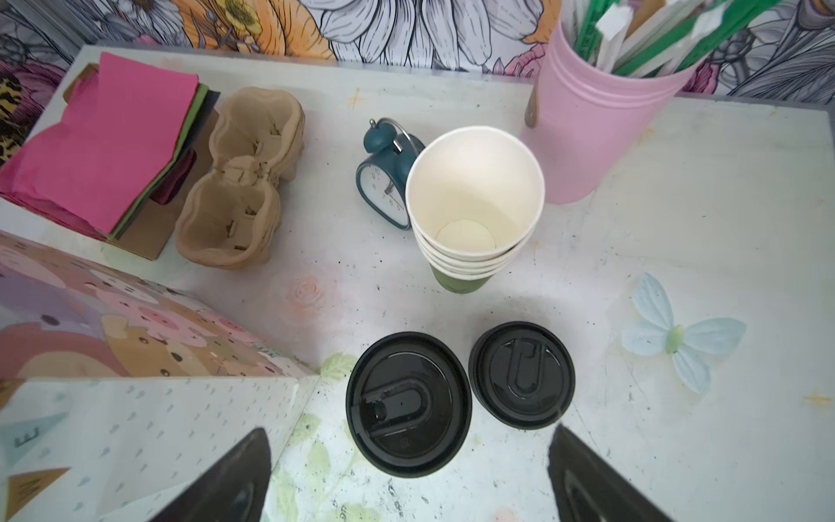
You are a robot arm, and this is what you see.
Rotating the picture 90 degrees counterclockwise, which would sit farther left, the cup or the black lid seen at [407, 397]?
Answer:
The cup
If the camera image were accidentally flipped horizontally twice, which side of the gripper would the cup be on, left or right?
Answer:
Right
